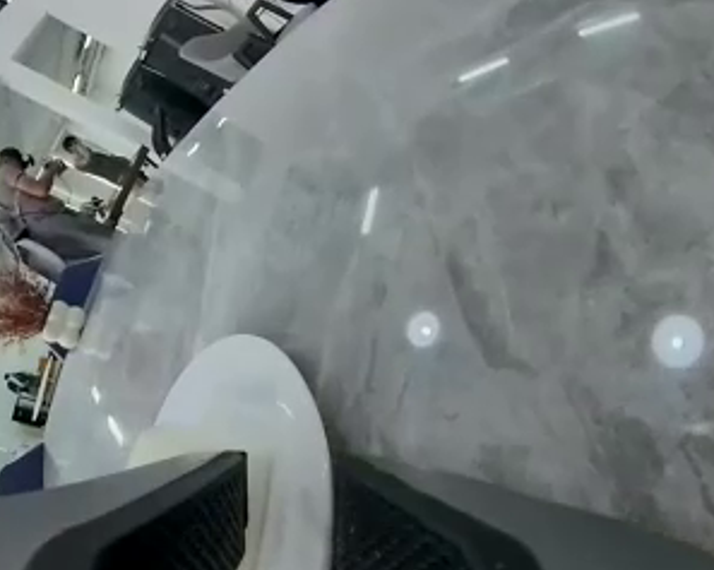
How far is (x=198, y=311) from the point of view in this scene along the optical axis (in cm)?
23.2

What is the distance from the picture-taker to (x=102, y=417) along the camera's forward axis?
1.023ft

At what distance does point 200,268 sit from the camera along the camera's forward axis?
10.13 inches

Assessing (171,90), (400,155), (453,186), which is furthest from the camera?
(171,90)

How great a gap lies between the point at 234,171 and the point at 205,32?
3.127 meters

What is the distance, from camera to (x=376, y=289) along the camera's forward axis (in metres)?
0.131

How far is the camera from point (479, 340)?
0.324 feet

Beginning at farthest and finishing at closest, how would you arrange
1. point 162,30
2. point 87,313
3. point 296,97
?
point 162,30
point 87,313
point 296,97

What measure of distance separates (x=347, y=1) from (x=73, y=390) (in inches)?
26.85

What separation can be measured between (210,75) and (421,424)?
336.2 cm

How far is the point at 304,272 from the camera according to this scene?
0.542ft

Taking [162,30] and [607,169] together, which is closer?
[607,169]

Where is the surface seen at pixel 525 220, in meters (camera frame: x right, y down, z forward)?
(0.048, -0.018, 0.102)

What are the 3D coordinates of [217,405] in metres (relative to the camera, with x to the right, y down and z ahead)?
(-0.058, 0.052, 0.144)

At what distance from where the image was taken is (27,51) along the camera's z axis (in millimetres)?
2578

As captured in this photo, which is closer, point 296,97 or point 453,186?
point 453,186

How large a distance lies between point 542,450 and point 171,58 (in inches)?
136.81

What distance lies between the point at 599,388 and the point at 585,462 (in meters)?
0.016

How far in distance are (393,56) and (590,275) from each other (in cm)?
15.8

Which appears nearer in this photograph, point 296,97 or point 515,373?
point 515,373

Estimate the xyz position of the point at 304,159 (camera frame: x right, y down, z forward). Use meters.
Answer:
(-0.030, -0.074, 0.206)

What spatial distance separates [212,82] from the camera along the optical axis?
8.953ft

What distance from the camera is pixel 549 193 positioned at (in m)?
0.099
